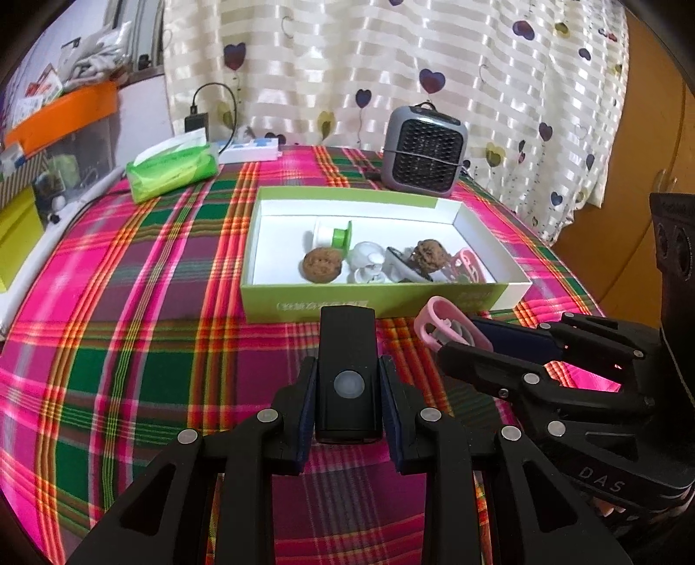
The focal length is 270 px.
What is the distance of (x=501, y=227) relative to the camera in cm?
36.4

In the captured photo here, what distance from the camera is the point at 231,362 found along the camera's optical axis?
151 mm

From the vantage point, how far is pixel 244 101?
1.329 feet

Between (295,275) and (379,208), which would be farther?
(379,208)

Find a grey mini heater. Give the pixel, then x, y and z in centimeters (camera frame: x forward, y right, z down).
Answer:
(424, 150), at (32.2, 10.6, -20.1)

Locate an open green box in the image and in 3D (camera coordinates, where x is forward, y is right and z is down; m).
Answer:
[304,302], at (0.164, -0.027, 0.005)

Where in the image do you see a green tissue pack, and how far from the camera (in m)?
(172, 171), 0.282 m

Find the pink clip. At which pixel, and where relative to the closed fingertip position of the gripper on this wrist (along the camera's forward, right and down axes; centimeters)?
(439, 320), offset (-0.3, 4.6, -2.2)

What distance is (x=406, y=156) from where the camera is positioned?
0.33 m

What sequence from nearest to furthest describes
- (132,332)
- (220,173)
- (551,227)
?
(132,332)
(220,173)
(551,227)

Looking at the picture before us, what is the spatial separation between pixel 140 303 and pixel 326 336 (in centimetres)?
16.2

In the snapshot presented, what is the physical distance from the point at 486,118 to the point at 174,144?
0.69 m

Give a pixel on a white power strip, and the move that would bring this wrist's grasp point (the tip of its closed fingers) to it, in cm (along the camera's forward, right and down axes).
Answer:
[252, 150], offset (25.5, -16.1, -28.0)

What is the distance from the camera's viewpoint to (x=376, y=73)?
0.41 metres

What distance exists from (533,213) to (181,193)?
1027mm

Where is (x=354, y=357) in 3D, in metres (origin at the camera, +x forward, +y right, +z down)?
(0.116, 0.003, 0.027)

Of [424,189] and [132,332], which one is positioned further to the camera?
[424,189]

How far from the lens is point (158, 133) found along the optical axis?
1.330 feet

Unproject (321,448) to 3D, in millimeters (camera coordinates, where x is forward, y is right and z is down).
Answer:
(125, -14, 81)

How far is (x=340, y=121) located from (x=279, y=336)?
1.666 feet

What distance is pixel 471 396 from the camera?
0.520 feet

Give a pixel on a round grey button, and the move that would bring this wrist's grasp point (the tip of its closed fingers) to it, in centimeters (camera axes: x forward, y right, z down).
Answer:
(348, 374), offset (-2.1, 0.0, -0.1)

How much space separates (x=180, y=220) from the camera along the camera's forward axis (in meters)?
0.25
